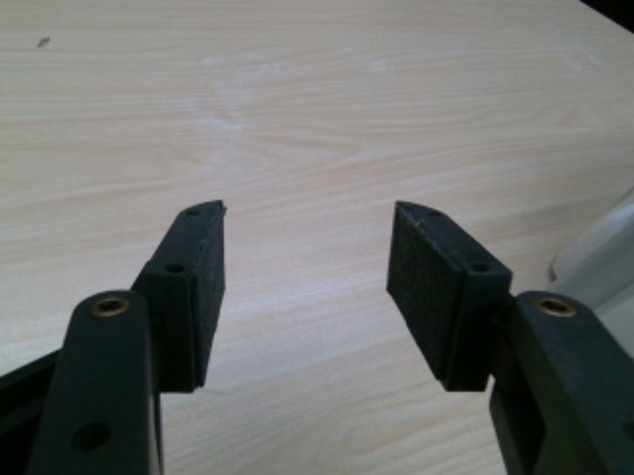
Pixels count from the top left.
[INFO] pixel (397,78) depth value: 371 millimetres
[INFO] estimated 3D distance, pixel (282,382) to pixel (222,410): 27 millimetres
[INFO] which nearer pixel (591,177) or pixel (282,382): pixel (282,382)
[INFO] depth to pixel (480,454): 182 millimetres
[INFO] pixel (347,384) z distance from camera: 186 millimetres
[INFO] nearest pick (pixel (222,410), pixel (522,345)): pixel (522,345)
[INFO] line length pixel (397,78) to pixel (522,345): 337 millimetres
